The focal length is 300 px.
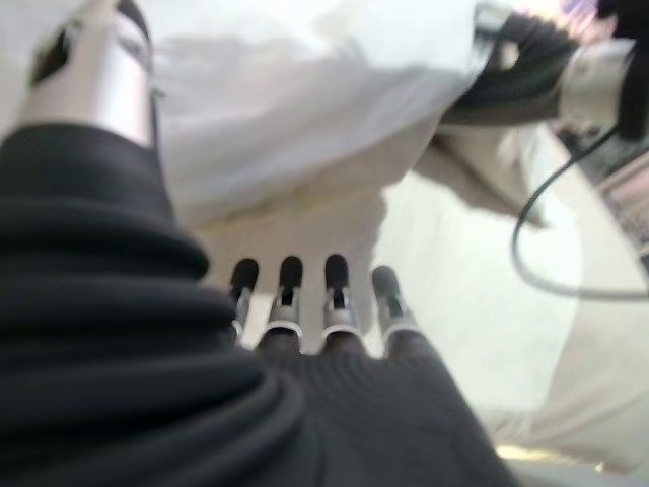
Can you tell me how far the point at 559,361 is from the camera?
42.6 cm

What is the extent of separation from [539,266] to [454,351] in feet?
0.641

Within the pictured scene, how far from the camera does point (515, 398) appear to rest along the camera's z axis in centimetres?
39.2

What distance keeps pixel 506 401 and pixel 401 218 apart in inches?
10.84

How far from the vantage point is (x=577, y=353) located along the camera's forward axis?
17.08 inches

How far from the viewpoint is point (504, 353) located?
15.59 inches

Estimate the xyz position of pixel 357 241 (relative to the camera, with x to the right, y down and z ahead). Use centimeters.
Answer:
(6.9, -0.6, 33.9)

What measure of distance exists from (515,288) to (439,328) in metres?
0.138

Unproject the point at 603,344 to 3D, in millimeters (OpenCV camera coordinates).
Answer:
(459, 144, 441)

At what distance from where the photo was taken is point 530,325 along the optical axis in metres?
0.414

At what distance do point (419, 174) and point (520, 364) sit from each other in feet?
0.950

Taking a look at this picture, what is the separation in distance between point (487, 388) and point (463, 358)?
5.3 cm

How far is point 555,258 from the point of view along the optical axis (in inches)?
17.58

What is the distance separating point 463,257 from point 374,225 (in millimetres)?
138

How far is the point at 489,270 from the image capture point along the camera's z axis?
1.317 ft

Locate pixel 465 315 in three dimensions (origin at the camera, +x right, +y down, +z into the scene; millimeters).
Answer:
(215, 85, 383)

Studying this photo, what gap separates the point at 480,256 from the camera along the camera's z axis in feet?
1.308

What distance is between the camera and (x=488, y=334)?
15.38 inches
